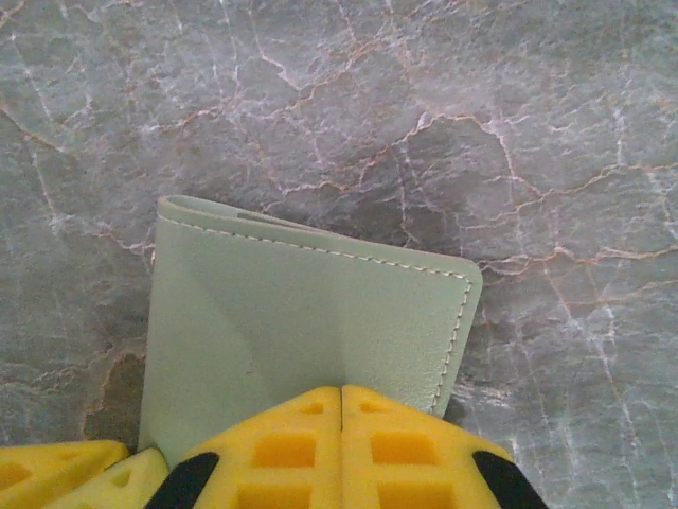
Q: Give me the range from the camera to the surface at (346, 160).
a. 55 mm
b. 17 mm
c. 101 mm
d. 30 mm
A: c
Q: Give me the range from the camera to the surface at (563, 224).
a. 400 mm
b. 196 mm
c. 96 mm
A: c
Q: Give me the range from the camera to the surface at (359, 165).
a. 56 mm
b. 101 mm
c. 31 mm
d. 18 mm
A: b
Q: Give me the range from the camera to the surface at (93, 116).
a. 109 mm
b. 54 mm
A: a
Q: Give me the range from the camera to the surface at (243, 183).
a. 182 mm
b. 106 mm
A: b
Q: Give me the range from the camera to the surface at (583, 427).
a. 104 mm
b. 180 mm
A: a
